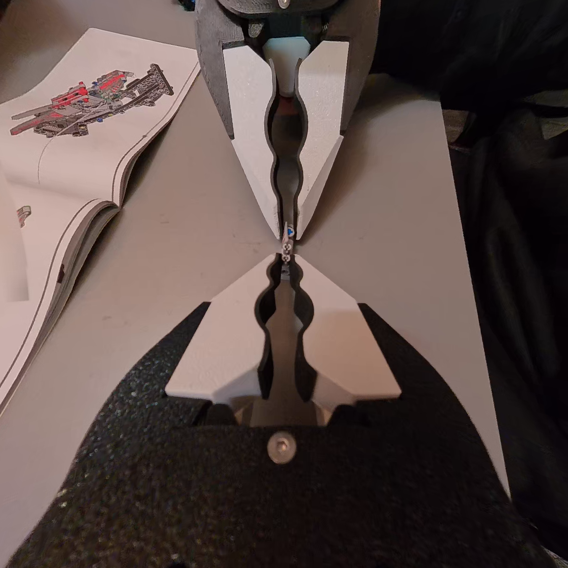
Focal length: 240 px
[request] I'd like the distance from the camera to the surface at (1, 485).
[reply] About 120 millimetres
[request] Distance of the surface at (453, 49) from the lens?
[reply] About 198 millimetres
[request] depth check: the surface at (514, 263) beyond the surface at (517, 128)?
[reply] No
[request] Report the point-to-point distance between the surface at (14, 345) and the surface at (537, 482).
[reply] About 377 millimetres
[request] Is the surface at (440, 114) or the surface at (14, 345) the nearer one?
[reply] The surface at (14, 345)
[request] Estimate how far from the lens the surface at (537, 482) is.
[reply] About 186 millimetres
